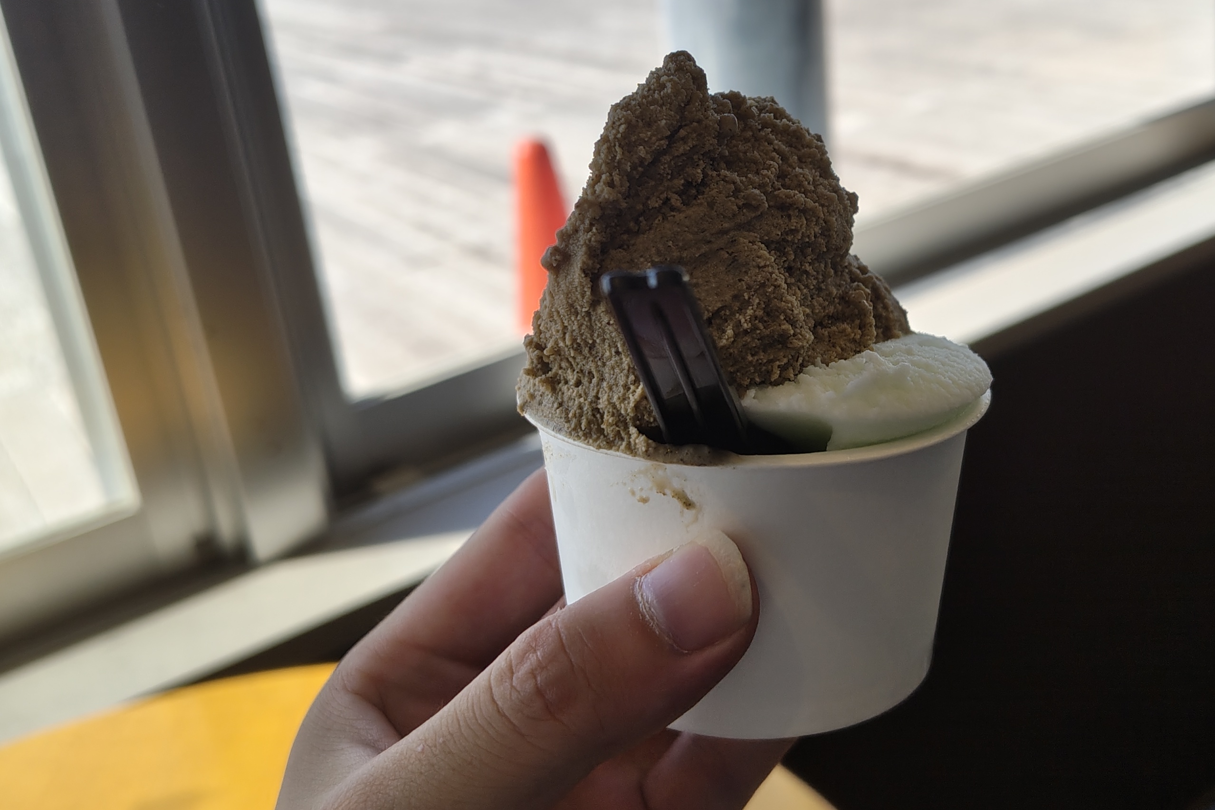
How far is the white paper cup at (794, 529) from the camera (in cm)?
24.7
